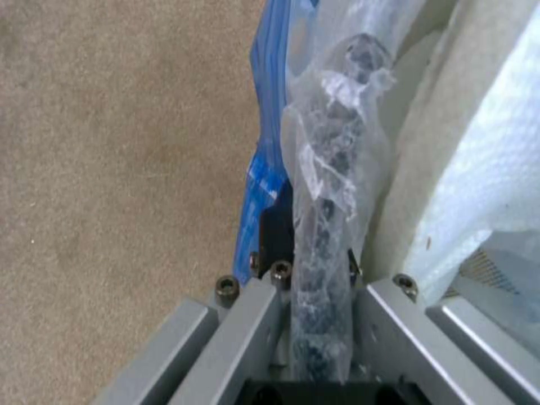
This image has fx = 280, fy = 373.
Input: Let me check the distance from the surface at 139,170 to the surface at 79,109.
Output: about 4.2 in
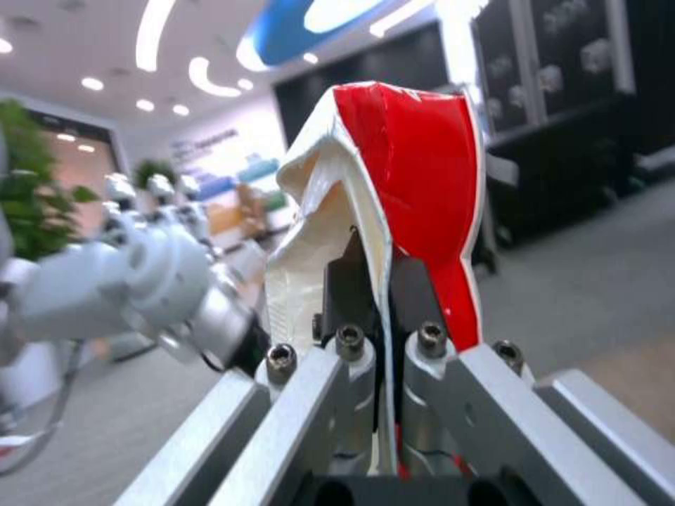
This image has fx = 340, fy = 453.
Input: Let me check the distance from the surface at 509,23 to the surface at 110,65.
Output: about 179.7 in
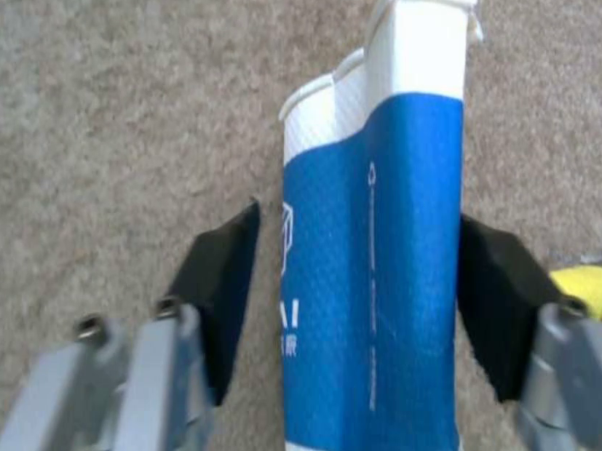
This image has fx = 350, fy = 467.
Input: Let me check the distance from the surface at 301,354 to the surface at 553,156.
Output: about 7.1 in
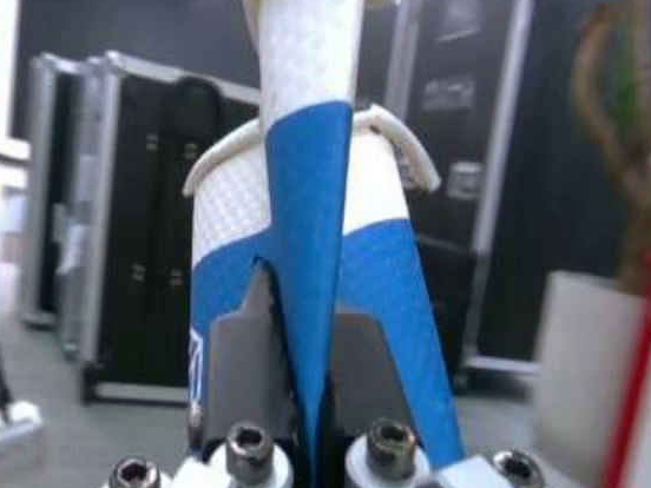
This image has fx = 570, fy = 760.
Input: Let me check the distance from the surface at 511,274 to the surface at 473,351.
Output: about 12.6 in
